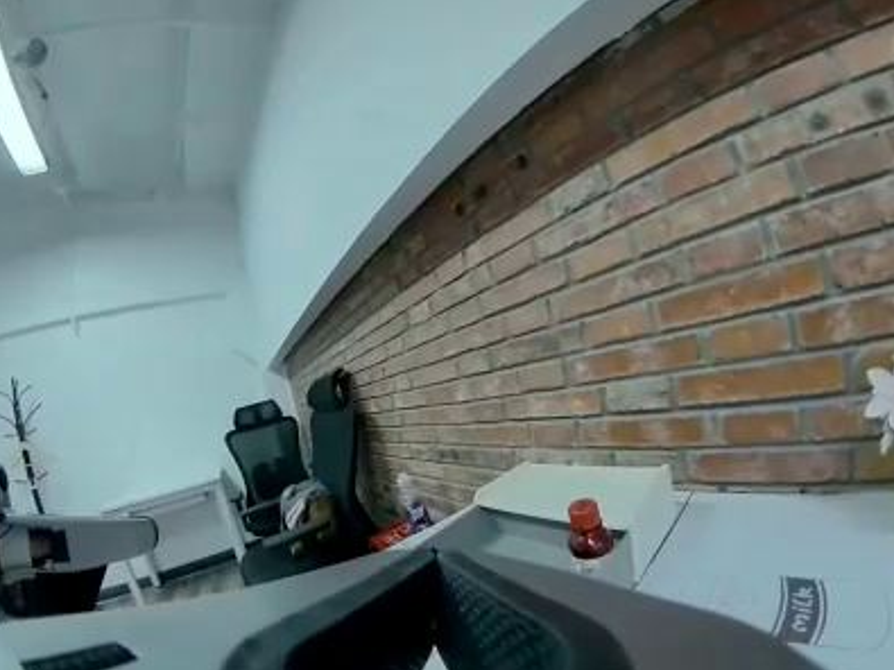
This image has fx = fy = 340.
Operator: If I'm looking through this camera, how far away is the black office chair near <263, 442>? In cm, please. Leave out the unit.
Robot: 231.0
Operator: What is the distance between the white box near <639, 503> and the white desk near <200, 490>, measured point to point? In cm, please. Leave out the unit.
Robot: 281.1
